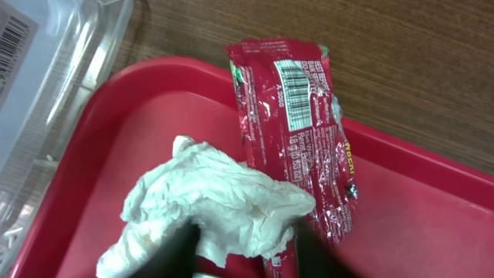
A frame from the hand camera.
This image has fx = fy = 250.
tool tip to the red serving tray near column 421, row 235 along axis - 40 millimetres
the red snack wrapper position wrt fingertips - 22 millimetres right, 21 millimetres up and 35 millimetres forward
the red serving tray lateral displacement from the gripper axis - 107 millimetres right
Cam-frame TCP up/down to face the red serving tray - Down
